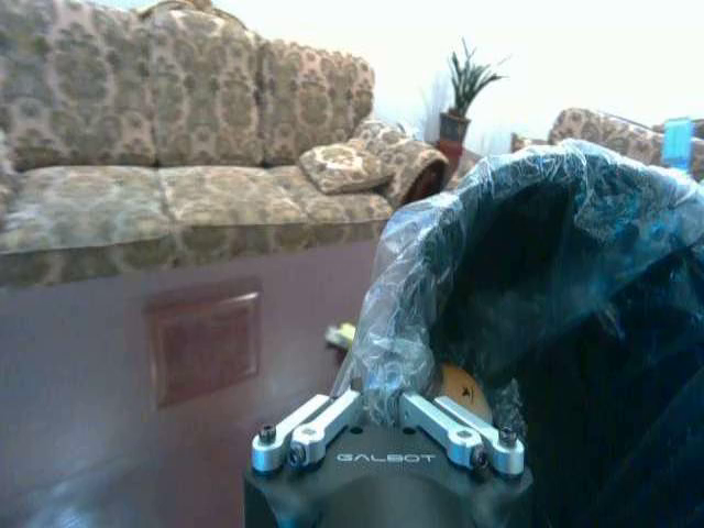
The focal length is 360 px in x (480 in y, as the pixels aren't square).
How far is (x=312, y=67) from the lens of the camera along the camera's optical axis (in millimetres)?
2118

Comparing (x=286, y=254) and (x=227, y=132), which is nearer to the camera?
(x=286, y=254)

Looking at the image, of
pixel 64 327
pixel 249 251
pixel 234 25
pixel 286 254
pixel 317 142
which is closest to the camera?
pixel 64 327

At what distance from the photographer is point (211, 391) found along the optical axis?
735 millimetres

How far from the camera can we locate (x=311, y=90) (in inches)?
83.92

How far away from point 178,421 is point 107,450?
0.112 m

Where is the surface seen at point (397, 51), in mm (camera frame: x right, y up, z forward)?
(320, 1245, 2751)

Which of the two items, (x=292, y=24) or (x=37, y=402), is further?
(x=292, y=24)

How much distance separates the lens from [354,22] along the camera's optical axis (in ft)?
8.175

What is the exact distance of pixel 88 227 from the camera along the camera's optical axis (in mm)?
1241

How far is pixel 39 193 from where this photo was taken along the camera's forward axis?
1.344m

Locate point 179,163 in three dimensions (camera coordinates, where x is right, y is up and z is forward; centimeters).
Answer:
(-90.4, 39.7, 183.0)

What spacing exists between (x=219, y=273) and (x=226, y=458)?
53.9 cm

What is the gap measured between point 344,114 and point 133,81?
3.779 feet

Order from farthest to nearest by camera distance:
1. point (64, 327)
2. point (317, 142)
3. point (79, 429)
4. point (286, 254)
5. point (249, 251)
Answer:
point (317, 142)
point (249, 251)
point (286, 254)
point (64, 327)
point (79, 429)

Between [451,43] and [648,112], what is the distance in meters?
1.460

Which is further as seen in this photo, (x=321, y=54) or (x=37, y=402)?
(x=321, y=54)

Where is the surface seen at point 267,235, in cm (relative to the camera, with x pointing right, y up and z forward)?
(-38.3, 10.0, 155.5)

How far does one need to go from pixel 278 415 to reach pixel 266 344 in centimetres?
18.1

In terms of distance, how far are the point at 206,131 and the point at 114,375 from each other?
138.2cm

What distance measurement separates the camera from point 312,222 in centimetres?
168.3

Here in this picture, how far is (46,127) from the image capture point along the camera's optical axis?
1.523m

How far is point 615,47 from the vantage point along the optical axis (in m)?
2.456
